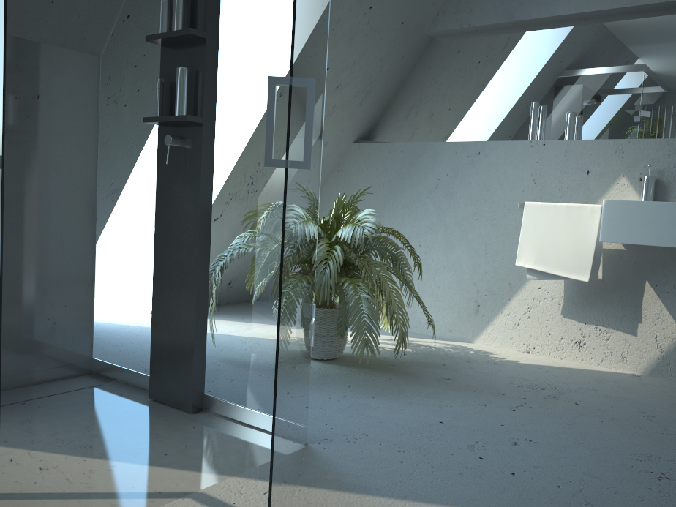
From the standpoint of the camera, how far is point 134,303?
105 inches

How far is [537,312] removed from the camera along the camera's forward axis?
3.73m

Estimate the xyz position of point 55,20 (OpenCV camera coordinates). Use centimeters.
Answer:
(-110, -91, 253)

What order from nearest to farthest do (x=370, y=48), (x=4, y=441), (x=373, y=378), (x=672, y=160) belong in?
(x=4, y=441) → (x=373, y=378) → (x=672, y=160) → (x=370, y=48)

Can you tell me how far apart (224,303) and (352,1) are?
198 centimetres

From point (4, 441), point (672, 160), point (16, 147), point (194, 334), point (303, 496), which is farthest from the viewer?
point (672, 160)

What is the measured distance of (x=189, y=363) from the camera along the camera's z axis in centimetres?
238

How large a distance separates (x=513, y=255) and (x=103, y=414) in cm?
245

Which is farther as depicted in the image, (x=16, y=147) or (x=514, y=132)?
(x=514, y=132)

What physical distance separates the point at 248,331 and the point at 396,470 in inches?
27.6

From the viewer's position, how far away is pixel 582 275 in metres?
3.37

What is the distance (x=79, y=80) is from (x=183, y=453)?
162cm

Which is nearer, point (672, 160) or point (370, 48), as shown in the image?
point (672, 160)

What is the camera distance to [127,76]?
2657mm

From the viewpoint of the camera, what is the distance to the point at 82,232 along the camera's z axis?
2.77 metres

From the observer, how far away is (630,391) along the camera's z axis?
3.06 meters

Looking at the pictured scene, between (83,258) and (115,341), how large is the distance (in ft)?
1.26

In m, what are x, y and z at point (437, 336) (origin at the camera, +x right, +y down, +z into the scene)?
(0.63, 0.53, 4.11)

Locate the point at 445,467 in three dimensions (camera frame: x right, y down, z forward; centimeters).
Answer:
(33, 67, 201)

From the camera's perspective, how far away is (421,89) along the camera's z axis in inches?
168

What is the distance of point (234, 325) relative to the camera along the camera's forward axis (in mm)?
2325

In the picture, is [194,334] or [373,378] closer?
[194,334]

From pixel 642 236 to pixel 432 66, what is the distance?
6.03ft
